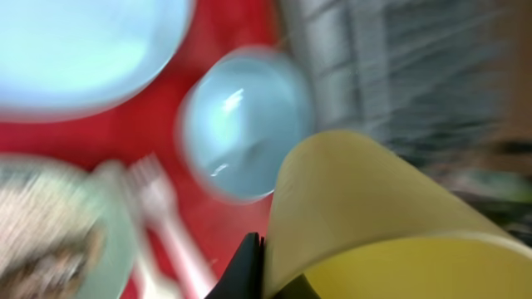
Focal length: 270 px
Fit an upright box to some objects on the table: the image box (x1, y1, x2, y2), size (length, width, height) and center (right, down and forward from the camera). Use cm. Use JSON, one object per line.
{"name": "light blue bowl", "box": [182, 47, 313, 203], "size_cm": [13.1, 11.4, 4.8], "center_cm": [-0.9, -3.1, 25.1]}

